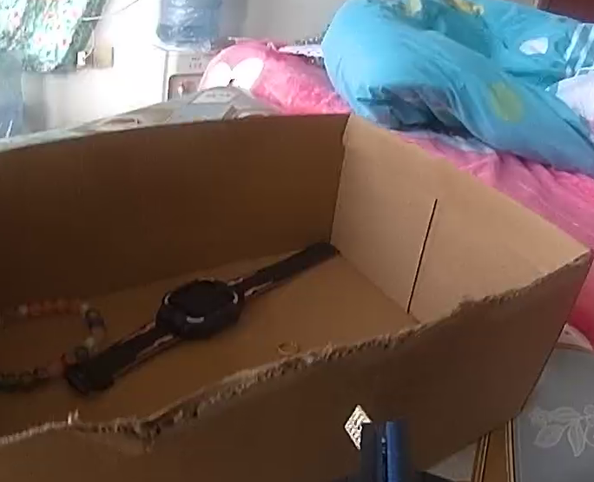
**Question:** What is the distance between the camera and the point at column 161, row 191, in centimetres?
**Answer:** roughly 34.1 cm

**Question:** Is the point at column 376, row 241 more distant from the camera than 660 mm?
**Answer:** no

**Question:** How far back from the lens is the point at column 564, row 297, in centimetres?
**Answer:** roughly 23.2 cm

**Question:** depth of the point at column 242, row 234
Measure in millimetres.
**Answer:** roughly 389 mm

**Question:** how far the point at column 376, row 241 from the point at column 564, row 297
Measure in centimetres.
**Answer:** roughly 16.8 cm

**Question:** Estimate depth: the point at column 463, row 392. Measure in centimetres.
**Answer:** roughly 22.1 cm

